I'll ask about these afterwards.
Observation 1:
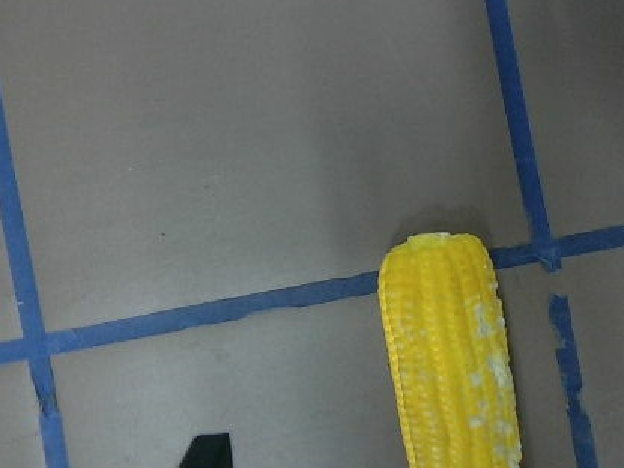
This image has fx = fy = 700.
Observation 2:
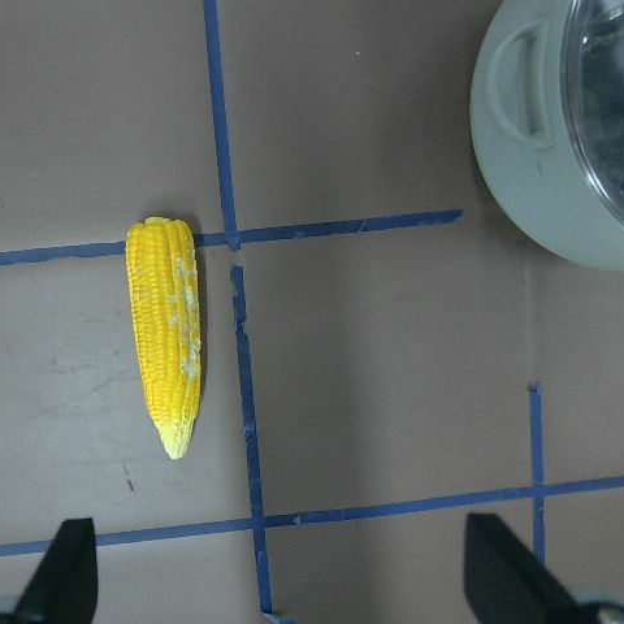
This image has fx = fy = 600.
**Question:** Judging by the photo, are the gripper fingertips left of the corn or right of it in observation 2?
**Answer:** Right

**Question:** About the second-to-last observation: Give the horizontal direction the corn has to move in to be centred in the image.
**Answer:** Left

